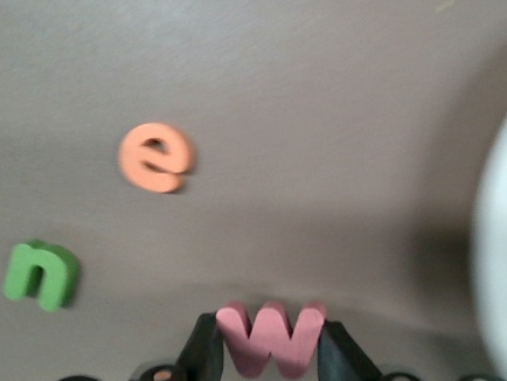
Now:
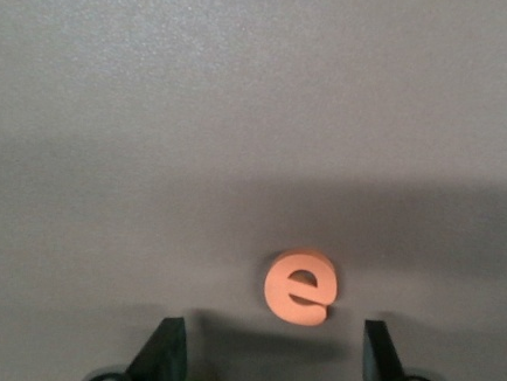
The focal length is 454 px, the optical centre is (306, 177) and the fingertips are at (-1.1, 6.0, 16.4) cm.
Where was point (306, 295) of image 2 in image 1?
[157, 163]
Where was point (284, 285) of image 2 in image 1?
[136, 151]
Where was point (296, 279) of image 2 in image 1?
[149, 147]
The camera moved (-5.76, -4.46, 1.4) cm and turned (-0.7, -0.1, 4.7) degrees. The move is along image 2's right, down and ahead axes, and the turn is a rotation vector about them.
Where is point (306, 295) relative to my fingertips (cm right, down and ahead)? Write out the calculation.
In image 1: (157, 163)
Lens distortion: small
Corrected for the turn = (157, 163) rotated by (0.7, 0.1, -4.7) degrees = (157, 170)
Parallax in x = 157 - 306 = -149 px
Pixels from centre = 157 - 306 = -149 px
Depth = (focal length · move right - pixels from centre · move ahead) / parallax = (454 · (-5.76) - (-149) · 1.4) / (-149) = (-2615.04 - (-208.6)) / (-149) = -2406.44 / (-149) = 16.2 cm
Right of the camera = (x - centre x) · depth / focal length = (306 - 306) · 16.2 / 454 = 0.0 cm
Down from the camera = (y - centre y) · depth / focal length = (295 - 177) · 16.2 / 454 = 4.2 cm
From the fingertips = (right, down, depth) - fingertips = (0.0, 4.2, 16.2) - (-1.1, 6.0, 16.4) = (1.1, -1.8, -0.2) cm
Between the fingers? maybe
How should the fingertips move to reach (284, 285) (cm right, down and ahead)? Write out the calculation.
In image 1: (136, 151)
Lens distortion: small
Corrected for the turn = (136, 151) rotated by (0.7, 0.1, -4.7) degrees = (135, 159)
Parallax in x = 135 - 284 = -149 px
Pixels from centre = 135 - 306 = -171 px
Depth = (focal length · move right - pixels from centre · move ahead) / parallax = (454 · (-5.76) - (-171) · 1.4) / (-149) = (-2615.04 - (-239.4)) / (-149) = -2375.64 / (-149) = 15.9 cm
Right of the camera = (x - centre x) · depth / focal length = (284 - 306) · 15.9 / 454 = -0.8 cm
Down from the camera = (y - centre y) · depth / focal length = (285 - 177) · 15.9 / 454 = 3.8 cm
From the fingertips = (right, down, depth) - fingertips = (-0.8, 3.8, 15.9) - (-1.1, 6.0, 16.4) = (0.3, -2.2, -0.5) cm
Between the fingers? no
